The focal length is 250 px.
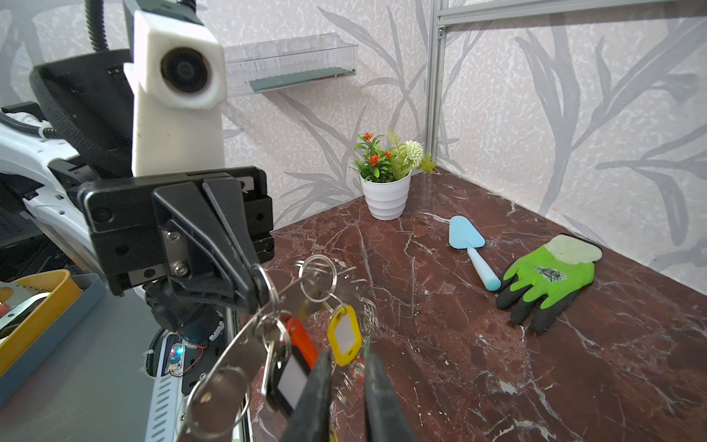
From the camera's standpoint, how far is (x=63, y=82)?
0.510ft

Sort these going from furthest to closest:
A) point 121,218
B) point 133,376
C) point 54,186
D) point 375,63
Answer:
point 375,63 > point 133,376 > point 54,186 > point 121,218

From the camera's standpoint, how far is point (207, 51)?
0.384 feet

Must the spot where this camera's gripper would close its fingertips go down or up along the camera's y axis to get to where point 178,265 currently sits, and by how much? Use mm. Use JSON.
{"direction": "up", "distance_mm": 27}

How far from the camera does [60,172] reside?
0.748 feet

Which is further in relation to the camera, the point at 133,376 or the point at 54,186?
the point at 133,376

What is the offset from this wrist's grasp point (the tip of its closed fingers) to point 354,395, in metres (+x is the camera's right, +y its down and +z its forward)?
(0.015, 0.183, 0.266)

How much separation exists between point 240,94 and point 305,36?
22.4cm

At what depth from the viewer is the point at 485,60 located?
62.5 centimetres

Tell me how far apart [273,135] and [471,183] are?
0.585 m

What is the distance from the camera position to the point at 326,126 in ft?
2.354

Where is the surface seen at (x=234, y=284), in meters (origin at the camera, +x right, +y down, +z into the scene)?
(-0.051, 0.027, 0.115)

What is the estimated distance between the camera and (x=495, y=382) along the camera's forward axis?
34.7 centimetres

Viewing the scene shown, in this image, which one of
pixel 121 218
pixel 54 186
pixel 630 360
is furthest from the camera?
pixel 630 360

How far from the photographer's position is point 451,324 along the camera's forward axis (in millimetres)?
421

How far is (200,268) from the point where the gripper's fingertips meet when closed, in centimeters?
10.4

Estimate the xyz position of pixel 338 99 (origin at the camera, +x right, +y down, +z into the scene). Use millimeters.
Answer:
(-17, -323, 696)

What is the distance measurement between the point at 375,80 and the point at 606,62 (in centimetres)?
47.8

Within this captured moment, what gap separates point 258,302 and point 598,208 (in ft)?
2.275

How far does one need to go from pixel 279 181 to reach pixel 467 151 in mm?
577

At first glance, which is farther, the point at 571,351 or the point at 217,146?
the point at 571,351

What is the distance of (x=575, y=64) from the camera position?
1.560 feet

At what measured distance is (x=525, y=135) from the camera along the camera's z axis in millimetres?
597

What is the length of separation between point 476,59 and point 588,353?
2.102ft

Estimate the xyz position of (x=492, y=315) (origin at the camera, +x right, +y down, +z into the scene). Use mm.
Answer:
(251, 148, 421)

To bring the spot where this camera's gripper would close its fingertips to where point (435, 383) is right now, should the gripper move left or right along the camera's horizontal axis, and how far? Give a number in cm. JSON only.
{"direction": "right", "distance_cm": 13.2}
